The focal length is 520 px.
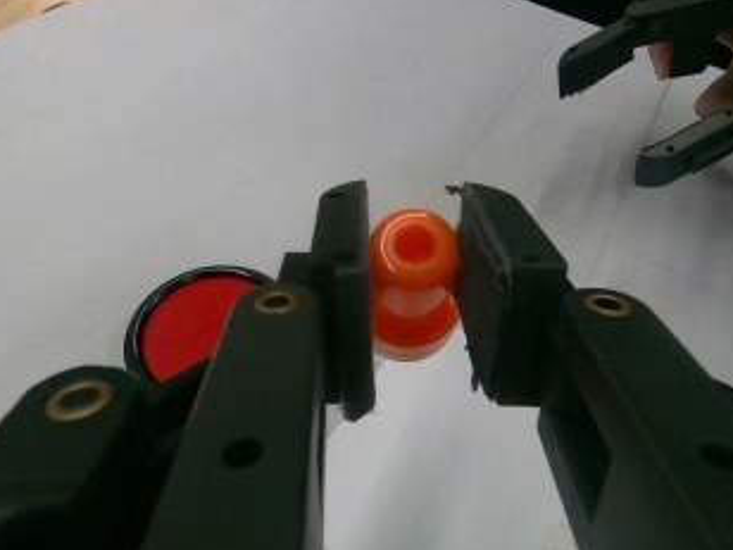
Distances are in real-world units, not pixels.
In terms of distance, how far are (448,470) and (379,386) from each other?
0.042 m

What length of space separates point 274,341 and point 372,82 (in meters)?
0.308

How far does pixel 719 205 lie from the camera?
1.012 ft

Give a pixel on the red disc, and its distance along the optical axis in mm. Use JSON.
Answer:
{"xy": [184, 320], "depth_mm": 208}

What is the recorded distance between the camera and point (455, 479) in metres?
0.193

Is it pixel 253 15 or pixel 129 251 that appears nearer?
pixel 129 251

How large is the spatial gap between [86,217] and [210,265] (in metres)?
0.066

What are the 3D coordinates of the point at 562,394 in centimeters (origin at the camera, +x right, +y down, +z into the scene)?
(3.0, 1.8, 7.9)

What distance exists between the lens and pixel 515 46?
0.396 metres

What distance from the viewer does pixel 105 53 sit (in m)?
0.331

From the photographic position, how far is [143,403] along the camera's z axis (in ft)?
0.209

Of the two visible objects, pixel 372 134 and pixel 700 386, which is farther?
pixel 372 134

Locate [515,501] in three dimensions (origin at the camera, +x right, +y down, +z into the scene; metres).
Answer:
(0.056, 0.084, 0.190)

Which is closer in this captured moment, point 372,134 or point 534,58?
point 372,134

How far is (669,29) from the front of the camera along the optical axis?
0.242 m

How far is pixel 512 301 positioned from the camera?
8.3cm

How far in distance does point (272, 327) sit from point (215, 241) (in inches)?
7.37

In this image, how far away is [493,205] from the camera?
10.2 cm
